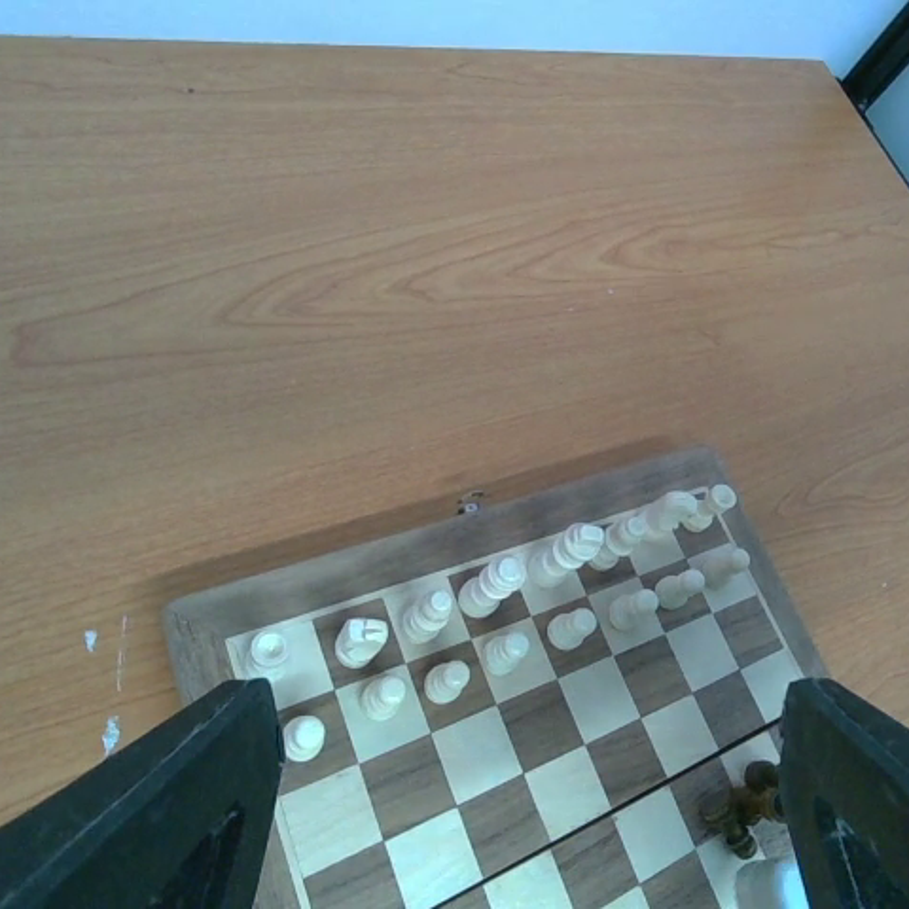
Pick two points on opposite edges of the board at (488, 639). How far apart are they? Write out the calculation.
Physical size: about 14.3 cm
Edge pixels: (452, 519), (550, 845)
Size in the image = sqrt((550 - 452)^2 + (845 - 519)^2) = 340 px
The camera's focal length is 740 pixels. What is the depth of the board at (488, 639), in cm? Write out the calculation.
Depth = focal length * physical size / size in the image = 740 * 14.3 / 340 = 31.1 cm
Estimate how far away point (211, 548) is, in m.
0.325
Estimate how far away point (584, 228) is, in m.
0.490
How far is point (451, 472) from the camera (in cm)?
38.1
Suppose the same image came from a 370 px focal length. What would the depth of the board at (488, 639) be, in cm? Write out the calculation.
Depth = focal length * physical size / size in the image = 370 * 14.3 / 340 = 15.6 cm
